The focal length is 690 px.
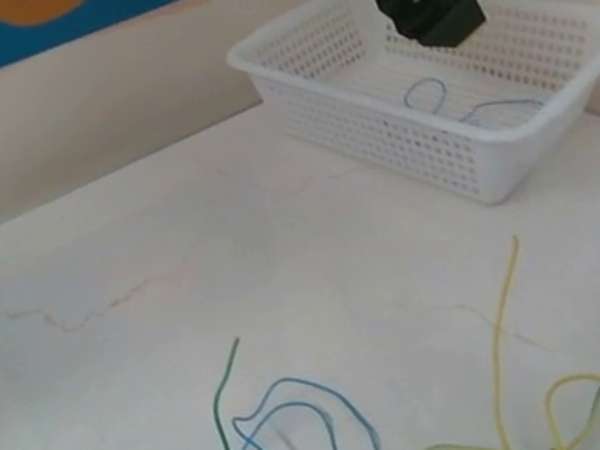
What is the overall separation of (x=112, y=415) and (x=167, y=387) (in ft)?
0.138

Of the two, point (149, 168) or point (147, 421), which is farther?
point (149, 168)

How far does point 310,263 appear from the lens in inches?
23.79

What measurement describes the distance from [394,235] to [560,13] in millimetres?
304

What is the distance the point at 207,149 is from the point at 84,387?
1.049 feet

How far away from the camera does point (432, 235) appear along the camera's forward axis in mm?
606

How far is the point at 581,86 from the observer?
56.6cm

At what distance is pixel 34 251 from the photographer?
67.6 cm

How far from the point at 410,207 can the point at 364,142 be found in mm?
80

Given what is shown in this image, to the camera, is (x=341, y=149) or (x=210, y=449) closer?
(x=210, y=449)

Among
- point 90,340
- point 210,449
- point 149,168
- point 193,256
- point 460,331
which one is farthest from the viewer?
point 149,168

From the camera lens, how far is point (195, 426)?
495 millimetres

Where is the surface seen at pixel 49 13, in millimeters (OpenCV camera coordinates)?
(-269, -228, 721)

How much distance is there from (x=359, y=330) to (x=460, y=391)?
92 millimetres

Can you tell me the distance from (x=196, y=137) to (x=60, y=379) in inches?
13.32

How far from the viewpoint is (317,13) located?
78.7 cm

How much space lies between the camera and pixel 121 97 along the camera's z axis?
0.815m

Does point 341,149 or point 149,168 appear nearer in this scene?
point 341,149

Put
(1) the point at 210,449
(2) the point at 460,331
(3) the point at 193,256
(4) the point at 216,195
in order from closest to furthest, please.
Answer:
(1) the point at 210,449 → (2) the point at 460,331 → (3) the point at 193,256 → (4) the point at 216,195

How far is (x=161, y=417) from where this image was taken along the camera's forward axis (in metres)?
0.505

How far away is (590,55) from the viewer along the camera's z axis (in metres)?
0.684

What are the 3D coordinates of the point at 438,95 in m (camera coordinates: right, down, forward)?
(0.157, -0.148, 0.771)

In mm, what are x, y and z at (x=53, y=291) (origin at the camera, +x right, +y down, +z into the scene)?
(-222, 59, 628)
